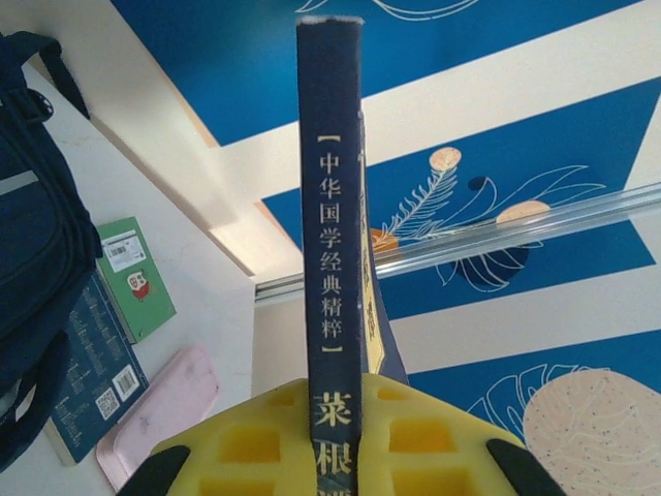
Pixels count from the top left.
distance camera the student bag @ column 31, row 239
310mm
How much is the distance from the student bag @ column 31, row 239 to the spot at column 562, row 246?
818mm
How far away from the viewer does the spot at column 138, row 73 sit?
489mm
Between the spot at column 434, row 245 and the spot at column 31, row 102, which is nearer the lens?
The spot at column 31, row 102
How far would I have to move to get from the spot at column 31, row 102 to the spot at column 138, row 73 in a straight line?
168mm
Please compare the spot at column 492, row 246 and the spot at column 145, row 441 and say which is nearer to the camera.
The spot at column 145, row 441
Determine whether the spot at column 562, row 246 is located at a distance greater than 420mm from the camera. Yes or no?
Yes
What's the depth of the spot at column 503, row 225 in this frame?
801mm
